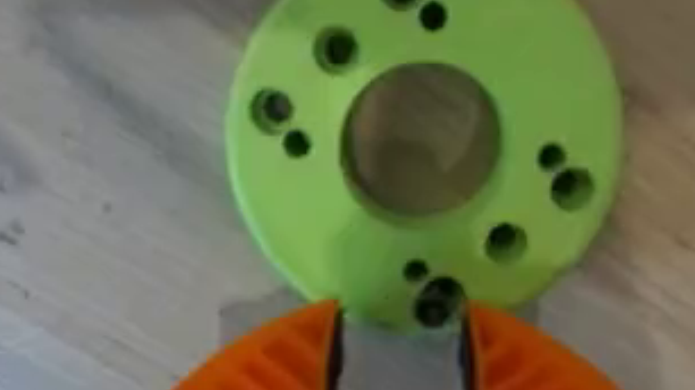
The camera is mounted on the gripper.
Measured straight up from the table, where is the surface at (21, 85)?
0.0 centimeters
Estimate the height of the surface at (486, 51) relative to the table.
2.0 centimeters
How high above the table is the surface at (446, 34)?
2.0 centimeters
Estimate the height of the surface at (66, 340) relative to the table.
0.0 centimeters
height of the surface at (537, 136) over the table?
2.0 centimeters
